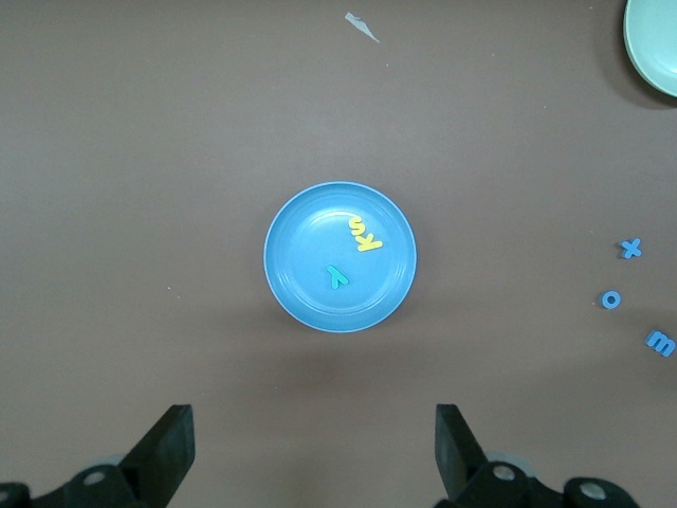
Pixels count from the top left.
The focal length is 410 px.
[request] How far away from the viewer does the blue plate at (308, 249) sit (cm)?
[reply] 54.1 cm
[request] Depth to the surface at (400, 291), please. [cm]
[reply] 53.5 cm
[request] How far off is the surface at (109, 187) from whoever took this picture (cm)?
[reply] 54.1 cm
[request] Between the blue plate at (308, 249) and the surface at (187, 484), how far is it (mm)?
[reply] 385 mm
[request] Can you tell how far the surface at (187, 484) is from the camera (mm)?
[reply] 588 mm
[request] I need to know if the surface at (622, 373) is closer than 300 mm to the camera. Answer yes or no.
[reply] no
